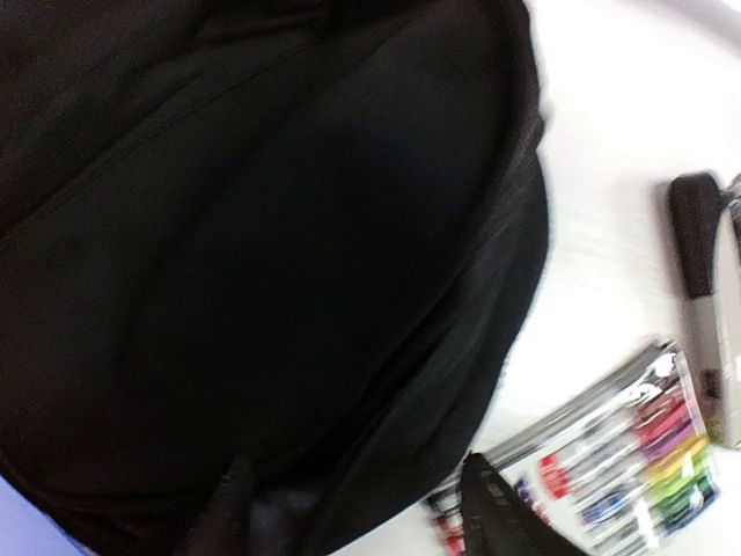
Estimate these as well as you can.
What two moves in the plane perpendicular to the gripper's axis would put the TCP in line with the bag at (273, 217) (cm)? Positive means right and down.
-3.6, -4.0
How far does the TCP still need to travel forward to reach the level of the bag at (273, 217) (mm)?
87
